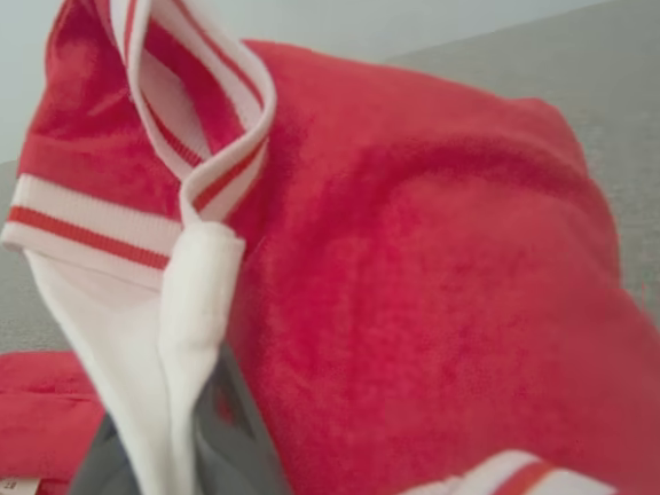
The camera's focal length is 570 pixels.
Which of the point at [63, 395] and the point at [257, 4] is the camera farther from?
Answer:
The point at [257, 4] sits farther back.
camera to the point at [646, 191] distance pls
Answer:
About 215 mm from the camera.
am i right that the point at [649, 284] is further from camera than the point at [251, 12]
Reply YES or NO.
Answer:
NO
